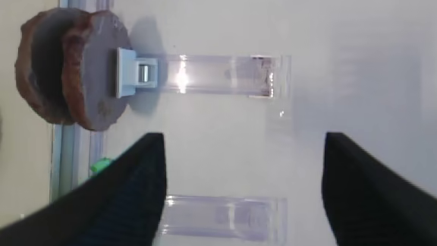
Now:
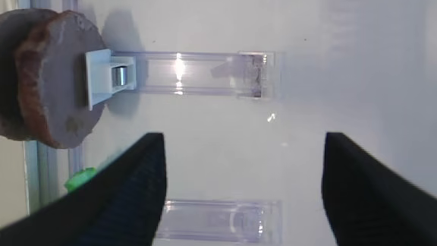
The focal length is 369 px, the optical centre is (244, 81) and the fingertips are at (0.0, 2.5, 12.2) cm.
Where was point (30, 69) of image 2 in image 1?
[76, 50]
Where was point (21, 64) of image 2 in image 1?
[68, 47]
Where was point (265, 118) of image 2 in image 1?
[272, 118]
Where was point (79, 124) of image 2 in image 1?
[107, 110]
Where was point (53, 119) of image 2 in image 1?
[89, 99]
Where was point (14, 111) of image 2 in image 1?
[53, 94]
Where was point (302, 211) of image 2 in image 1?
[306, 208]
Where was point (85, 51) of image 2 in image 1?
[117, 47]
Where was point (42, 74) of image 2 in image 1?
[84, 57]
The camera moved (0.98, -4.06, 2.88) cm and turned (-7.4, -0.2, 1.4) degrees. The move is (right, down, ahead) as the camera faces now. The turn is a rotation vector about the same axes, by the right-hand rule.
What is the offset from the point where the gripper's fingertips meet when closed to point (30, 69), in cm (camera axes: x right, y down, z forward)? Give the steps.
Match in image 1: (76, 50)
Lens distortion: small
With the camera's turn undone = (76, 50) rotated by (7.4, 0.2, -1.4) degrees = (73, 6)
Disparity in y = 6 − 69 = -63 px
Pixels from centre = 6 − 81 = -75 px
Depth = (focal length × move down − pixels from centre × move ahead) ÷ disparity = (369 × (-4.06) − (-75) × 2.88) ÷ (-63) = (-1498.14 − (-216)) ÷ (-63) = -1282.14 ÷ (-63) = 20.4 cm
Right of the camera ≈ -11.7 cm
Down from the camera ≈ -0.6 cm
Offset = (right, down, depth) − fingertips = (-11.7, -0.6, 20.4) − (0.0, 2.5, 12.2) = (-11.7, -3.1, 8.2) cm
Between the fingers? no
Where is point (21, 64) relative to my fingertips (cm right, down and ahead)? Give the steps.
Match in image 1: (68, 47)
Lens distortion: small
With the camera's turn undone = (68, 47) rotated by (7.4, 0.2, -1.4) degrees = (65, 3)
Disparity in y = 3 − 64 = -61 px
Pixels from centre = 3 − 81 = -78 px
Depth = (focal length × move down − pixels from centre × move ahead) ÷ disparity = (369 × (-4.06) − (-78) × 2.88) ÷ (-61) = (-1498.14 − (-224.64)) ÷ (-61) = -1273.5 ÷ (-61) = 20.9 cm
Right of the camera = (x − centre x) × depth ÷ focal length = (21 − 244) × 20.9 ÷ 369 = -12.6 cm
Down from the camera = (y − centre y) × depth ÷ focal length = (64 − 81) × 20.9 ÷ 369 = -1.0 cm
Offset = (right, down, depth) − fingertips = (-12.6, -1.0, 20.9) − (0.0, 2.5, 12.2) = (-12.6, -3.5, 8.7) cm
Between the fingers? no
